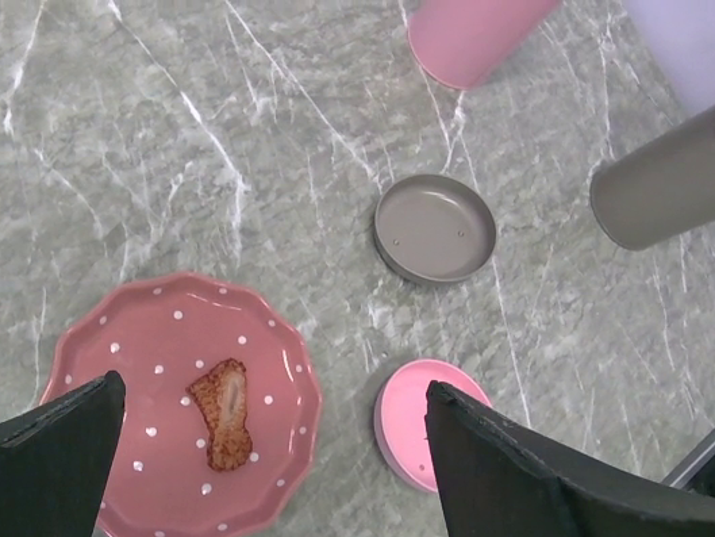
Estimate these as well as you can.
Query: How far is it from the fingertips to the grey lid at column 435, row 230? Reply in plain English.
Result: The grey lid at column 435, row 230 is 389 millimetres away.
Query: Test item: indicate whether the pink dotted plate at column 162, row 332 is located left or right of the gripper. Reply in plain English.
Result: Left, judging by the image.
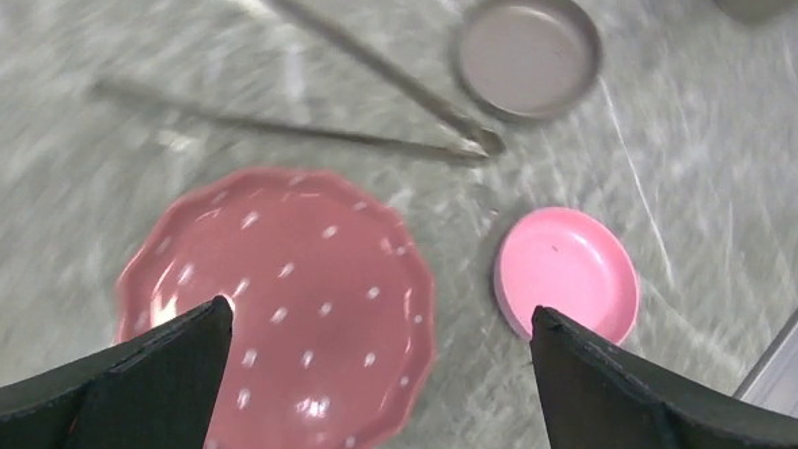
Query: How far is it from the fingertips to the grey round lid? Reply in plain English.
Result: The grey round lid is 350 millimetres away.
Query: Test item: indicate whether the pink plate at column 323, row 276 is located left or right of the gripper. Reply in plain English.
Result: Left, judging by the image.
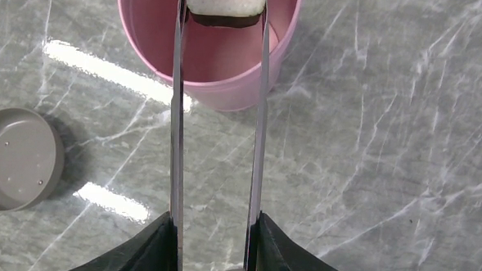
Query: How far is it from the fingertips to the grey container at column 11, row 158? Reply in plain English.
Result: The grey container at column 11, row 158 is 319 millimetres away.
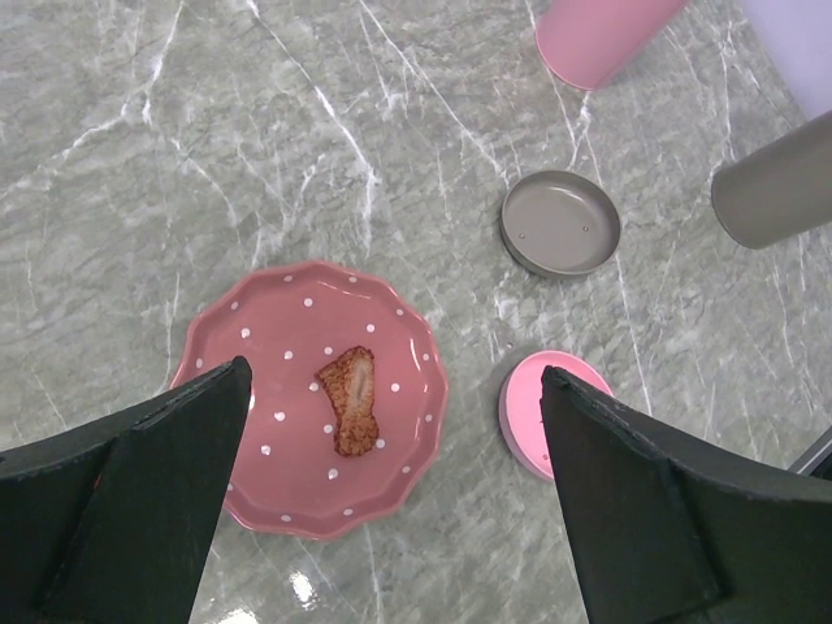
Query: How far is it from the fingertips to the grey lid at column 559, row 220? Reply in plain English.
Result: The grey lid at column 559, row 220 is 384 millimetres away.
